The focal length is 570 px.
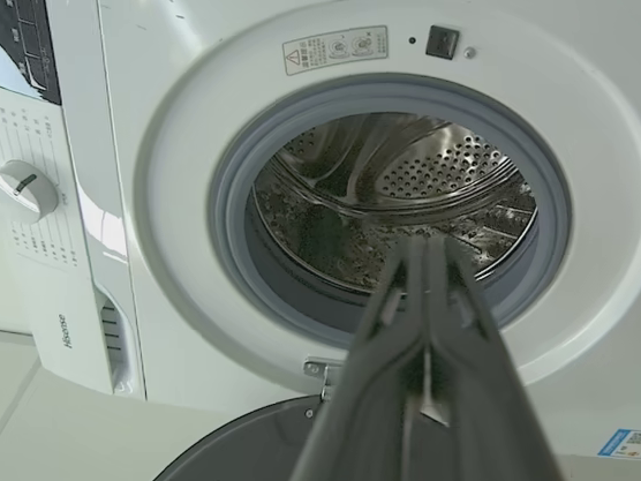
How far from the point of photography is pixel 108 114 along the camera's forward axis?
48.6 centimetres

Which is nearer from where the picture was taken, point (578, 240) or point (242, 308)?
point (578, 240)

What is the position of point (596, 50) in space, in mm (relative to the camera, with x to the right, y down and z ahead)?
(198, -139, 382)

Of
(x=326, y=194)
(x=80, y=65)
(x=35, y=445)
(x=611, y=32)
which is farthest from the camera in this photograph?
(x=35, y=445)

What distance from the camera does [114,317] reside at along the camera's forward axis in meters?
0.660

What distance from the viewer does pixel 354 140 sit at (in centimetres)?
91.3

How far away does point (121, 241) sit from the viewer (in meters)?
0.582

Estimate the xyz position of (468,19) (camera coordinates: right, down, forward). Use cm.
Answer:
(10.7, -16.3, 40.1)

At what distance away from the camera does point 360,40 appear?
0.428 meters

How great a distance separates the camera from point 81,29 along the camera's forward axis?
44.2 cm

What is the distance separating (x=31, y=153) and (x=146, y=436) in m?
0.723

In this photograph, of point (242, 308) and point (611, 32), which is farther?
point (242, 308)

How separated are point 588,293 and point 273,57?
0.386 meters

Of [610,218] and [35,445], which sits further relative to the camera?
[35,445]

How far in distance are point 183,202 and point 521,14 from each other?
33.8 centimetres

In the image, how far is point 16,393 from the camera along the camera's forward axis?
1179 mm

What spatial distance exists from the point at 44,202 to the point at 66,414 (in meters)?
0.723

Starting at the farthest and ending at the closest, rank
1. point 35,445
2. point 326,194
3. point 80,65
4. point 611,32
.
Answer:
1. point 35,445
2. point 326,194
3. point 80,65
4. point 611,32

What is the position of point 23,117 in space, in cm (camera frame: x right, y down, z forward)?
(-24.2, -10.3, 51.1)

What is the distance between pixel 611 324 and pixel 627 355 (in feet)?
0.199

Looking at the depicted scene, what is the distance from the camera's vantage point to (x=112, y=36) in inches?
17.31

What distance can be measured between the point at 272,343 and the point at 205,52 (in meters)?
0.354

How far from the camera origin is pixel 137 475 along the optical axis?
105.5 cm
